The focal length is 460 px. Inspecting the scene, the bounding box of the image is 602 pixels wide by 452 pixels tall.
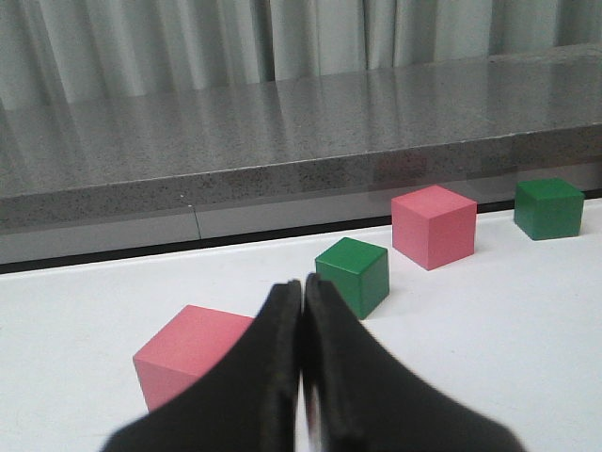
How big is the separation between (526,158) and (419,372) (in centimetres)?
29.9

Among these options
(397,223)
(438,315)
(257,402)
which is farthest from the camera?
(397,223)

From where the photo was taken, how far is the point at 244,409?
0.200ft

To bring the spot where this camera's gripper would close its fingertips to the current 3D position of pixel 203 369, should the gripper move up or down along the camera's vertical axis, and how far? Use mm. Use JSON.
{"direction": "down", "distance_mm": 69}

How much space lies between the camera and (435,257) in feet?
1.533

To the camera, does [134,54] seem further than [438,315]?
Yes

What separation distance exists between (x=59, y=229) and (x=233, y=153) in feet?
0.720

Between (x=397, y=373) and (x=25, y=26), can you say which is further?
(x=25, y=26)

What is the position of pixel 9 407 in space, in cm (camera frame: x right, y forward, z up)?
(-22.7, 36.4, -15.6)

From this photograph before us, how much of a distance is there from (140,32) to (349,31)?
46.9 cm

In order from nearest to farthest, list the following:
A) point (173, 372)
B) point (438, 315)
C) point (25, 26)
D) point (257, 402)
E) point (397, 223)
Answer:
point (257, 402)
point (173, 372)
point (438, 315)
point (397, 223)
point (25, 26)

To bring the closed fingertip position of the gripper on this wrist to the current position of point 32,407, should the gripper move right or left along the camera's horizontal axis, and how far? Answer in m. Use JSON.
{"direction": "left", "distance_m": 0.207}

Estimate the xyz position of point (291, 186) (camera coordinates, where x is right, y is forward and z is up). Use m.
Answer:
(-0.012, 0.534, 0.023)

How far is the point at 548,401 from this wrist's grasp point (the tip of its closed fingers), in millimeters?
280

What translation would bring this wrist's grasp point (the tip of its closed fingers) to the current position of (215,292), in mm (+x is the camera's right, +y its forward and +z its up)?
(-87, 359, -54)

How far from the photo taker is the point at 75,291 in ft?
1.653

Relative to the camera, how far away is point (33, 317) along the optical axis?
0.469 meters

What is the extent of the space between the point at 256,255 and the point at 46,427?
10.05 inches

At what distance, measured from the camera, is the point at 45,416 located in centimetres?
35.2

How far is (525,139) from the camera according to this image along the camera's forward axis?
0.519 meters

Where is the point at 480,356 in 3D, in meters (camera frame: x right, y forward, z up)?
(0.138, 0.361, -0.115)

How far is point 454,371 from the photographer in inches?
13.75

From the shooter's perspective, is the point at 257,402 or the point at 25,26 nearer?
the point at 257,402

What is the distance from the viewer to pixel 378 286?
419 mm

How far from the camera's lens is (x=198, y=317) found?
1.118 ft

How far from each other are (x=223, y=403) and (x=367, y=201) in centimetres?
50.3

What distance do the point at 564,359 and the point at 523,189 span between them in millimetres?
211
